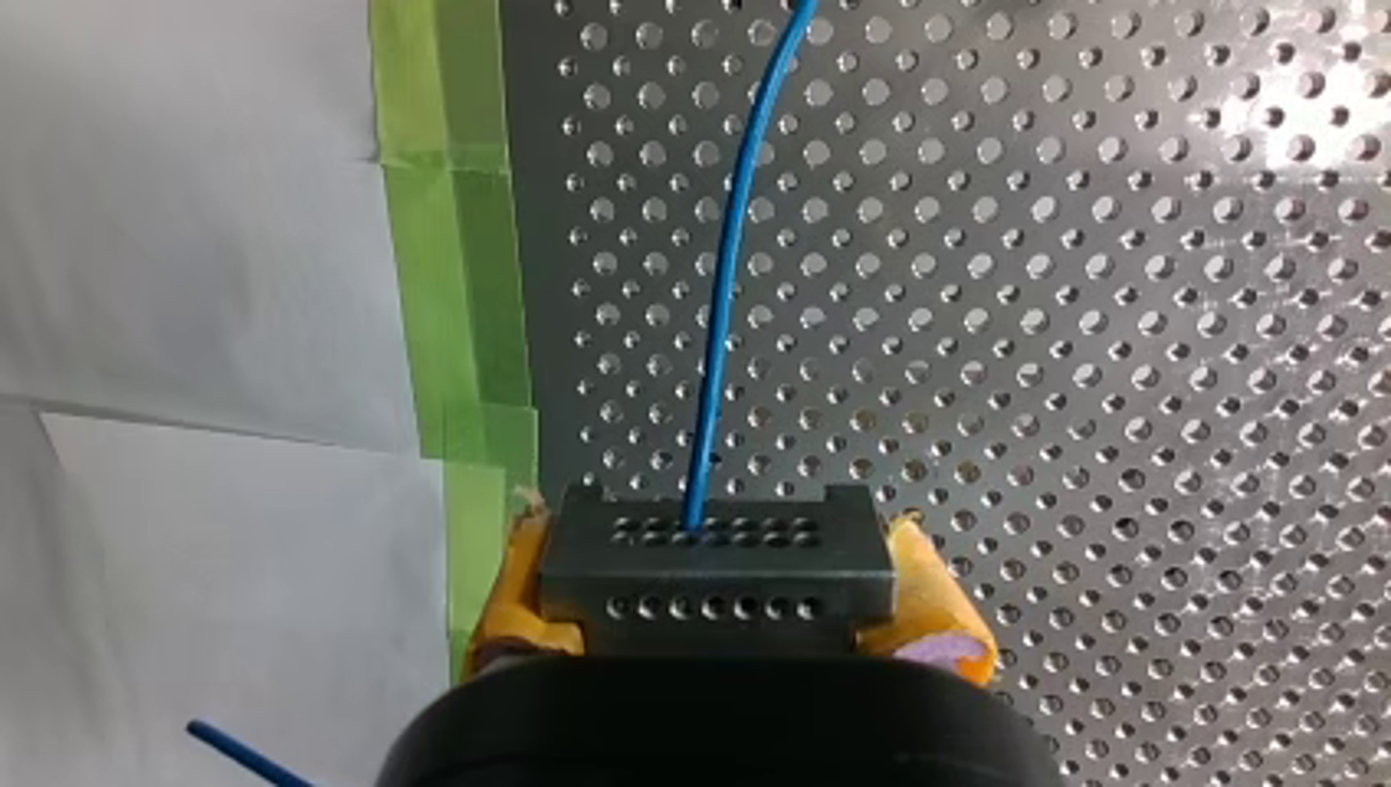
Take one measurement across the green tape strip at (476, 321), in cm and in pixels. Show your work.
True size ~ 4.9 cm
Opposite edges: (407, 328), (524, 317)
Size in the image = sqrt((524 - 407)**2 + (328 - 317)**2) = 118 px
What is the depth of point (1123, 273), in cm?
35.1
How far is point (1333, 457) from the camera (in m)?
0.364
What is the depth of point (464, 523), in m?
0.424
